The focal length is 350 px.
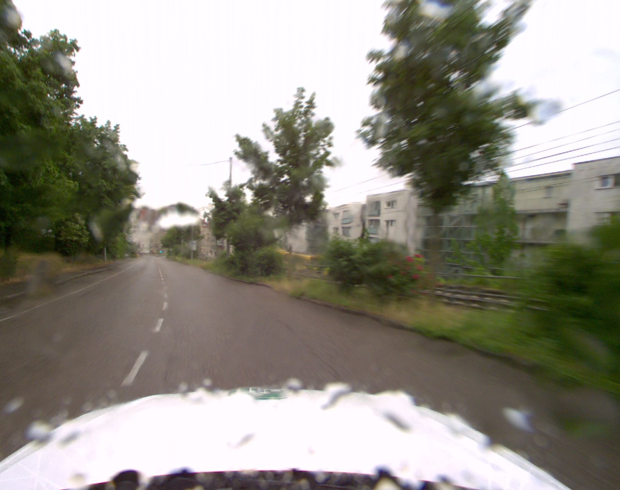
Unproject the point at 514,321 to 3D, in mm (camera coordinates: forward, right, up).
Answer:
(6151, 3125, -1202)

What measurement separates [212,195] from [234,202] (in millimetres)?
1813

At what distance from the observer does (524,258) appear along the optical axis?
641 cm

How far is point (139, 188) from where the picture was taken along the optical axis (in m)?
34.8

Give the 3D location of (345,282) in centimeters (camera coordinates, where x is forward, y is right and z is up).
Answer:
(1130, 100, -115)

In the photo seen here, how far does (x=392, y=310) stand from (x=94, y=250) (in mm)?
41200

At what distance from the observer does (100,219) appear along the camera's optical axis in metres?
31.8

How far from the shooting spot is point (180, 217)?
5835cm

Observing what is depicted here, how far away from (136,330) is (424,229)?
142 ft

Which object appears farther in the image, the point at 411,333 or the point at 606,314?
the point at 411,333

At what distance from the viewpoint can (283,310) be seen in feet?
31.8

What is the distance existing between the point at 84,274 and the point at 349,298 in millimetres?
23548

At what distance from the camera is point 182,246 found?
69313 millimetres

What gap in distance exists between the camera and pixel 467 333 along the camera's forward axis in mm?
6089

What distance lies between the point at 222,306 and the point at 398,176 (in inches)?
234

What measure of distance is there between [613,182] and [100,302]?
12529 millimetres

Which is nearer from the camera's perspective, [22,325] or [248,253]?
[22,325]

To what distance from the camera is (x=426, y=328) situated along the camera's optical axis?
6.57 metres

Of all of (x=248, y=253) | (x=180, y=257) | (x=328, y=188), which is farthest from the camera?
(x=180, y=257)

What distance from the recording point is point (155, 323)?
7714 mm

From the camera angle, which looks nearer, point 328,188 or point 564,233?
point 564,233

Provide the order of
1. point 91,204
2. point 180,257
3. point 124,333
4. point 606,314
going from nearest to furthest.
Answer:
point 606,314
point 124,333
point 91,204
point 180,257

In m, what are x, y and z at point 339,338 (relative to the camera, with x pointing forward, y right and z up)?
(6.55, 0.48, -1.68)
